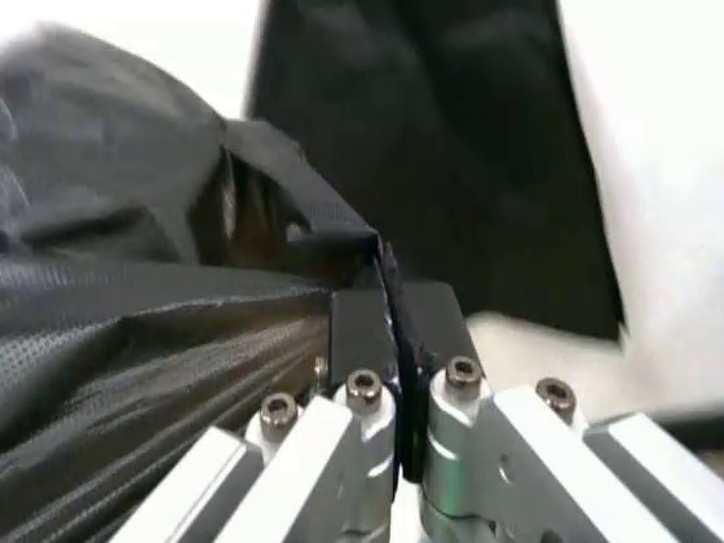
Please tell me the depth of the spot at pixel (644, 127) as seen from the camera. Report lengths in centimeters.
34.5 centimeters.
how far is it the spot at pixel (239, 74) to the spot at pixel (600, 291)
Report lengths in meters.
0.357 meters.
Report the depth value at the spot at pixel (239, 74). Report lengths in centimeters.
40.5 centimeters.
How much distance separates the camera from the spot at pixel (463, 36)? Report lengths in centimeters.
30.2 centimeters.
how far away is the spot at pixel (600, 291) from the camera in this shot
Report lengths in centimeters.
35.5 centimeters.
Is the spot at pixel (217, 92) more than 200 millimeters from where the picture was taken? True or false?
True.
